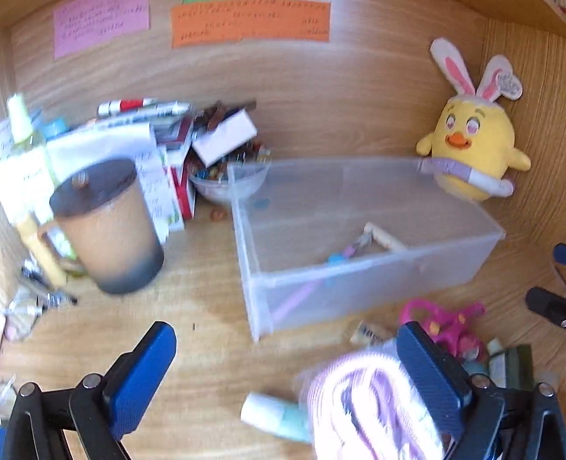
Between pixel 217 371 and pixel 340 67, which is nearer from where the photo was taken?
pixel 217 371

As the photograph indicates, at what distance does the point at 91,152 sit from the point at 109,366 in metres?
0.196

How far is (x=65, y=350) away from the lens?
0.176m

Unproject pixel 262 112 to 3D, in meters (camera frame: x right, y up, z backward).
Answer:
(-0.030, 0.167, -0.357)

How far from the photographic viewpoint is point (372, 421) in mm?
123

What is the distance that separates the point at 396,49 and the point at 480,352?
419mm

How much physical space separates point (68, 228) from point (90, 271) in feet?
0.186

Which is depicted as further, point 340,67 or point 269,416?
point 340,67

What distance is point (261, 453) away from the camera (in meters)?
0.134

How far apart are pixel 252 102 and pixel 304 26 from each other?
136 millimetres

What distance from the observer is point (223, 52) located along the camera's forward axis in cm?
29.2

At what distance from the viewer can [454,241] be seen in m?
0.189

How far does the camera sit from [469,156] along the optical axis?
316mm

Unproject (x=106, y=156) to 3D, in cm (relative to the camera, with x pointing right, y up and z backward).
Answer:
(-17.1, 7.5, -21.4)

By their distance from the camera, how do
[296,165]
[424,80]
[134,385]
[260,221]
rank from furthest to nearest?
[424,80] > [260,221] > [296,165] > [134,385]

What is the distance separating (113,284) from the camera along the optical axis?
218mm

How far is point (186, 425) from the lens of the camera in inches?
5.75
